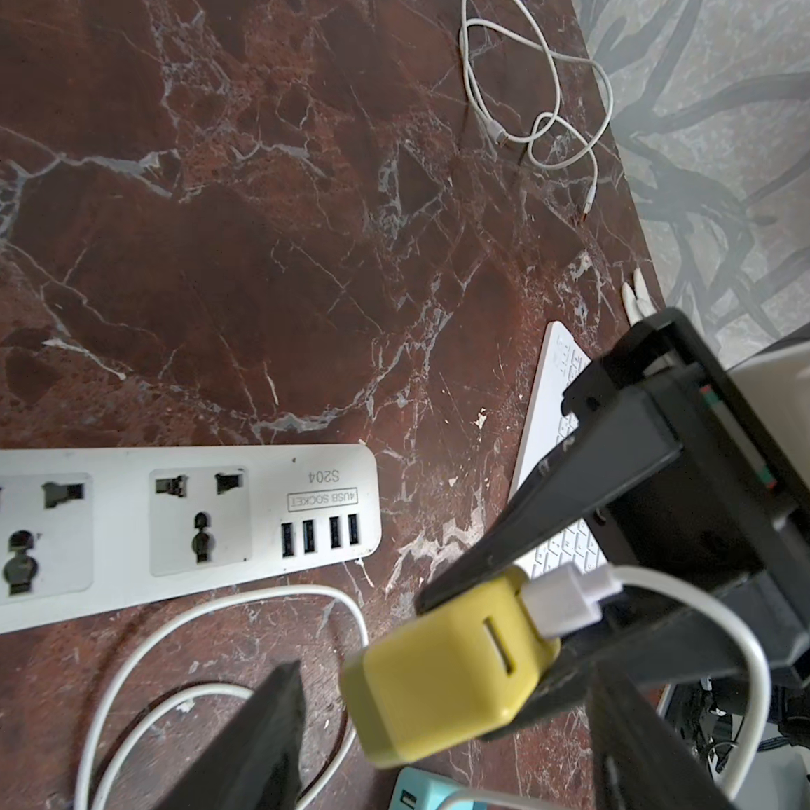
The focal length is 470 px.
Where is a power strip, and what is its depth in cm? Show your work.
Location: (104, 532)
Endpoints: (61, 449), (95, 613)
Size in the image = √((95 − 61)² + (613 − 449)²) = 167 px
Actual size ≈ 4.9 cm
Distance from the camera = focal length × actual size / size in the image = 470 × 4.9 / 167 = 13.8 cm
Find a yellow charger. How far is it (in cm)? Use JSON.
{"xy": [449, 673], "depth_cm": 10.6}
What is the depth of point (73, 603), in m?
0.143
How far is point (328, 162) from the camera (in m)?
0.273
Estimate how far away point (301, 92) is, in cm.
26.7
